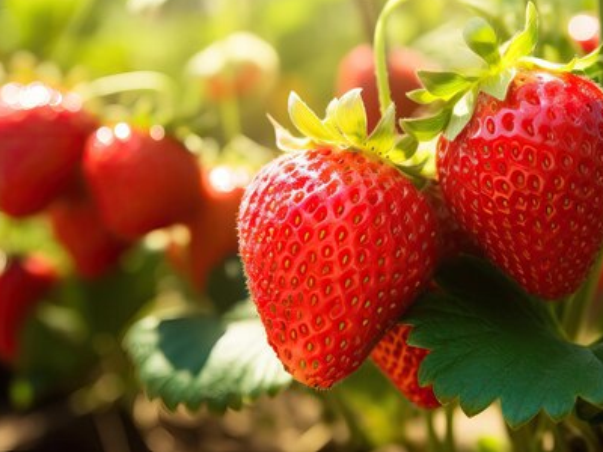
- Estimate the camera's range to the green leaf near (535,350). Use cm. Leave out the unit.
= 23.8
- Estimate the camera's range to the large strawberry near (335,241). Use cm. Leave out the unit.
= 24.3
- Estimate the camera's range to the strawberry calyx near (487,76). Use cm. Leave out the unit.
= 24.6
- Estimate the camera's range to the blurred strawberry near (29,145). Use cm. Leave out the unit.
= 37.1
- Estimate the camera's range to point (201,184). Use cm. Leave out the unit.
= 35.2
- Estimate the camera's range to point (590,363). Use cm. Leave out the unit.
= 23.0
